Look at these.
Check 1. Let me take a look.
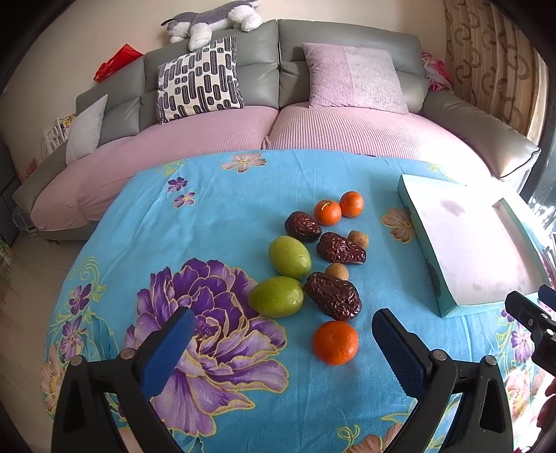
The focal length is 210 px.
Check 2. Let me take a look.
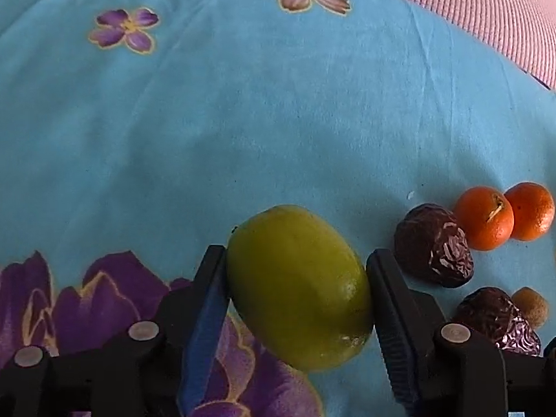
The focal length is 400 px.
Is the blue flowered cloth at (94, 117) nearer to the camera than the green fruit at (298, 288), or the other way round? green fruit
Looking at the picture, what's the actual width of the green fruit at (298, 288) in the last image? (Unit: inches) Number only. 1.4
